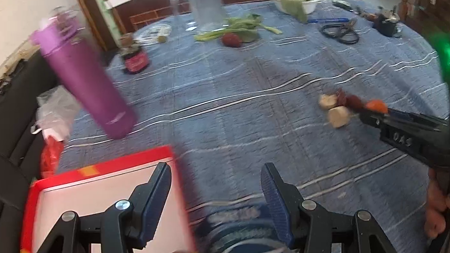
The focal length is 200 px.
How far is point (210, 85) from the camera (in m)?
0.33
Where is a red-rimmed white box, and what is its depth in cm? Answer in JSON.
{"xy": [67, 187], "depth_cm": 22.5}
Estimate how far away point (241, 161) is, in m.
0.22
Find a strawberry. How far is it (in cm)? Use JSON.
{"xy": [231, 39], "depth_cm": 39.2}
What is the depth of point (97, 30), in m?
1.18
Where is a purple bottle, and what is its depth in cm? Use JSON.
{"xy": [86, 81], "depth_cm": 21.8}
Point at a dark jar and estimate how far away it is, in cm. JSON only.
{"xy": [136, 58], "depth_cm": 40.2}
